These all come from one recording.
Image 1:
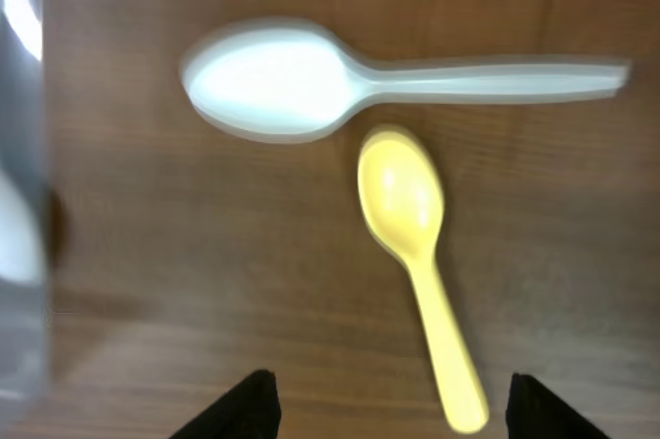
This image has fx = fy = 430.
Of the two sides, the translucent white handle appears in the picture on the right.
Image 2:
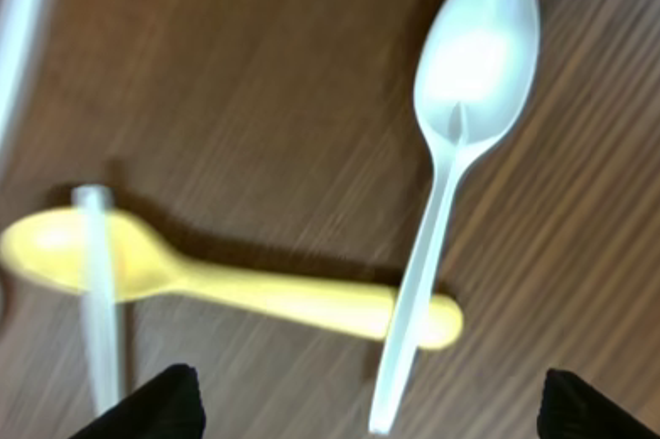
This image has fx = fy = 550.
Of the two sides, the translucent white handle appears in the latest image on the left.
